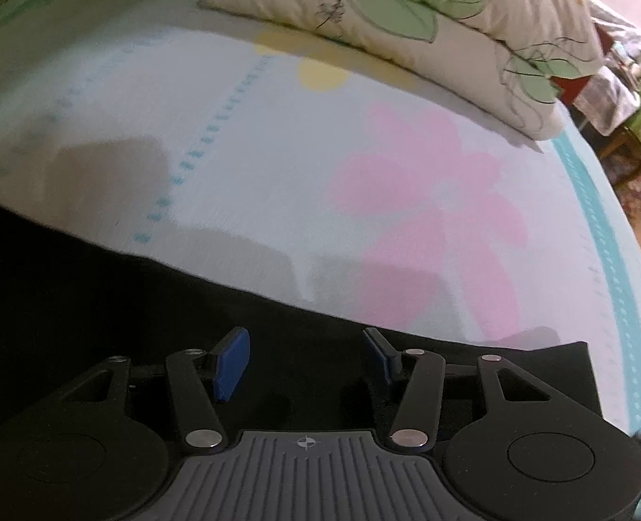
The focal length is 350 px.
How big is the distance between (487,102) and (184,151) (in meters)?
0.46

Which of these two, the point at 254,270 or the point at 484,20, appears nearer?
the point at 254,270

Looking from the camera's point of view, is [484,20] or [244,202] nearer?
[244,202]

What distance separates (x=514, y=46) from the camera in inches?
15.99

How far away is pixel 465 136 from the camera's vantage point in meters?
0.42

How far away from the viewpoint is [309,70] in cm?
37.9

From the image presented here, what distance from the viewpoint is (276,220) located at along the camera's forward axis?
24.8cm

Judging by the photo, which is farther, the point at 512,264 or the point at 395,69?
the point at 395,69

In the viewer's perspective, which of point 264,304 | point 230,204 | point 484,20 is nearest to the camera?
point 264,304

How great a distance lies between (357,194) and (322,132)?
0.258 feet

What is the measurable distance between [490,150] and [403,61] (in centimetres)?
18.2

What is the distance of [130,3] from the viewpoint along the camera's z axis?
386mm

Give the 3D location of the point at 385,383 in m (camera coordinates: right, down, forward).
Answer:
(0.019, 0.036, 0.098)

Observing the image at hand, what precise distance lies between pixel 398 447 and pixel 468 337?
0.21 metres

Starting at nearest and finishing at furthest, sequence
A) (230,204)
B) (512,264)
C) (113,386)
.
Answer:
(113,386) → (230,204) → (512,264)

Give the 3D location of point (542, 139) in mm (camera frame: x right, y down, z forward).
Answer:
(395, -210, 501)

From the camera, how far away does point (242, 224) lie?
23.7cm

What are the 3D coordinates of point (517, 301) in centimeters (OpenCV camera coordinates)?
(18.3, 3.8, 28.7)

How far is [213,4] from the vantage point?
407mm

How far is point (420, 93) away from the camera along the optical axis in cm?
43.9

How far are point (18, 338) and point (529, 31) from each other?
0.66m

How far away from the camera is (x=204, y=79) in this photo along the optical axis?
1.030 feet

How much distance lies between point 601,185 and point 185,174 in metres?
0.79
